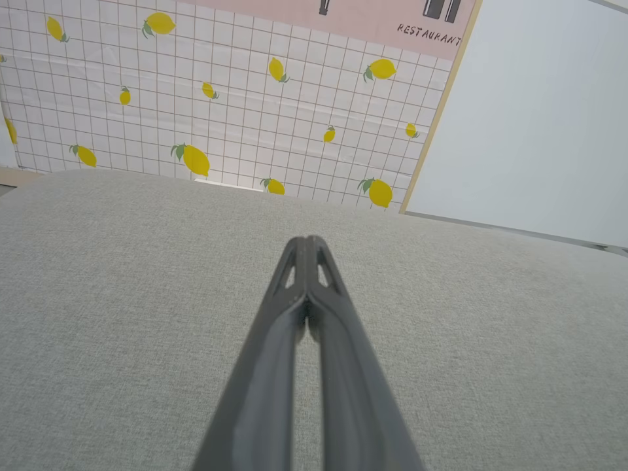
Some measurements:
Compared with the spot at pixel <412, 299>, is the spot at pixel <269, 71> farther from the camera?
yes
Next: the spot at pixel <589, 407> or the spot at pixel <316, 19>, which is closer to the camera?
the spot at pixel <589, 407>
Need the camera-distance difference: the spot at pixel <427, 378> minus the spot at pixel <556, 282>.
-6.7 inches
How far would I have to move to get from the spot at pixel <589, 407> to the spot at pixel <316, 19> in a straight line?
34.7 inches
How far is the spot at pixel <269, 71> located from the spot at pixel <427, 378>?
32.5 inches
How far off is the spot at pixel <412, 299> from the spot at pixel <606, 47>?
46.8 inches
